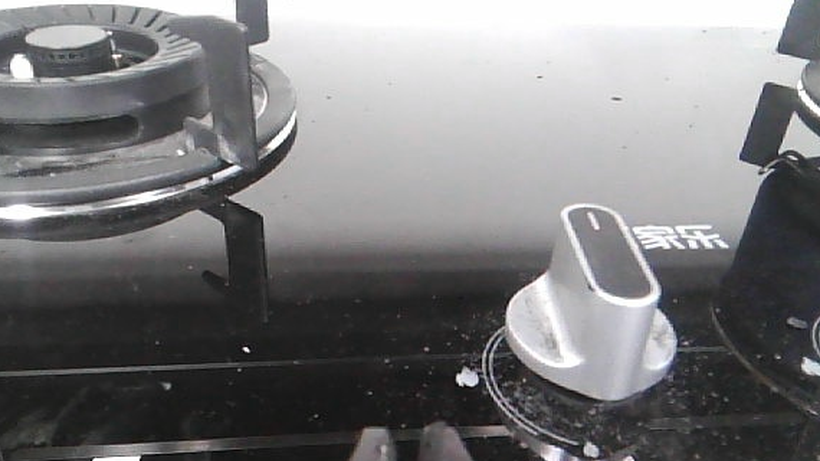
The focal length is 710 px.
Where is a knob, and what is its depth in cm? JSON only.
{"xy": [586, 324], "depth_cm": 17.1}
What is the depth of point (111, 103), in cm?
26.9
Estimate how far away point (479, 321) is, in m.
0.212
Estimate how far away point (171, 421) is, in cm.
17.6
